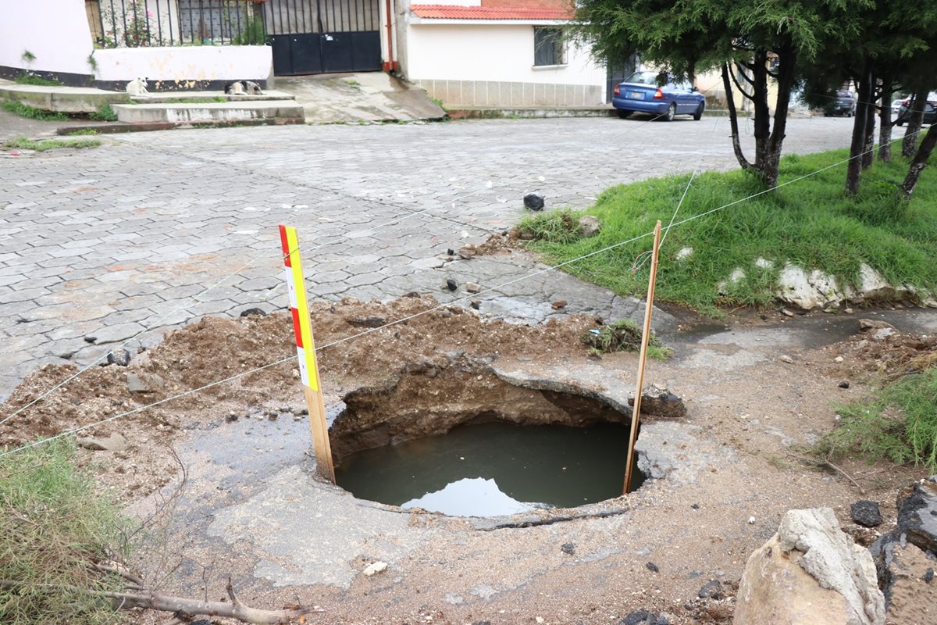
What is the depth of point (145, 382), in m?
4.72
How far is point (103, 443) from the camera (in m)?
4.14
